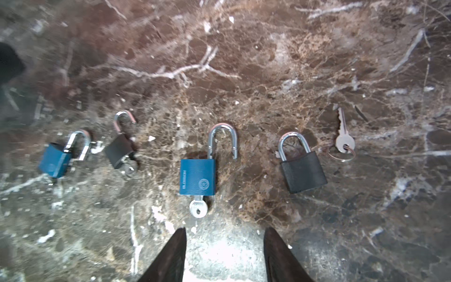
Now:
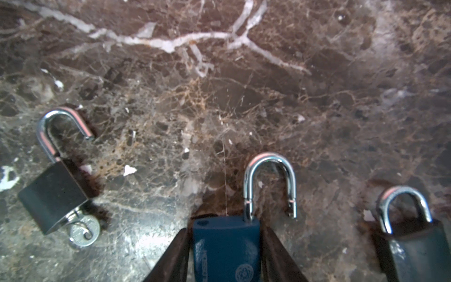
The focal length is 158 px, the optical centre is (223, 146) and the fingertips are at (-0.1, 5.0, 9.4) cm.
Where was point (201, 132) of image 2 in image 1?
[185, 115]
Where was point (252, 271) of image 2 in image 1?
[208, 183]
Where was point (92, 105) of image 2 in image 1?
[136, 108]
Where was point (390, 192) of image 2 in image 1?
[283, 136]
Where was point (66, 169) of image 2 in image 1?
[124, 137]
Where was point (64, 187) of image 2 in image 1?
[122, 145]
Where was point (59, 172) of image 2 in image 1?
[121, 138]
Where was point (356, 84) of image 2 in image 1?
[267, 80]
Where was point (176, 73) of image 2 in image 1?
[174, 87]
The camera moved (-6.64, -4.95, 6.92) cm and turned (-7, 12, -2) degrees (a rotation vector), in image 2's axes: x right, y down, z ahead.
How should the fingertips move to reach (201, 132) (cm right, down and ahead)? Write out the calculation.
Same point in image 1: (185, 115)
Lens distortion: small
With the camera's turn undone = (185, 115) rotated by (7, -12, 2) degrees = (147, 89)
Shift in x = 147 - 201 = -54 px
Pixels from centre = 147 - 223 = -76 px
Depth = (focal length * move right - pixels from centre * move ahead) / shift = (158 * (-6.64) - (-76) * 6.92) / (-54) = (-1049.12 - (-525.92)) / (-54) = -523.2 / (-54) = 9.7 cm
Right of the camera = (x - centre x) * depth / focal length = (201 - 223) * 9.7 / 158 = -1.4 cm
Down from the camera = (y - centre y) * depth / focal length = (132 - 146) * 9.7 / 158 = -0.9 cm
From the fingertips = (right, down, depth) - fingertips = (-1.4, -0.9, 9.7) - (-0.1, 5.0, 9.4) = (-1.3, -5.9, 0.3) cm
Between the fingers? no
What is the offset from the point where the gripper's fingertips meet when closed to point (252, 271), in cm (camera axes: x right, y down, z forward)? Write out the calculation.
Same point in image 1: (208, 183)
Lens distortion: small
With the camera's turn undone = (208, 183) rotated by (7, -12, 2) degrees = (173, 163)
Shift in y = 163 - 271 = -108 px
Pixels from centre = 163 - 146 = 17 px
Depth = (focal length * move down - pixels from centre * move ahead) / shift = (158 * (-4.95) - 17 * 6.92) / (-108) = (-782.1 - 117.64) / (-108) = -899.74 / (-108) = 8.3 cm
Right of the camera ≈ 1.5 cm
Down from the camera ≈ 6.2 cm
From the fingertips = (right, down, depth) - fingertips = (1.5, 6.2, 8.3) - (-0.1, 5.0, 9.4) = (1.6, 1.2, -1.1) cm
Between the fingers? yes
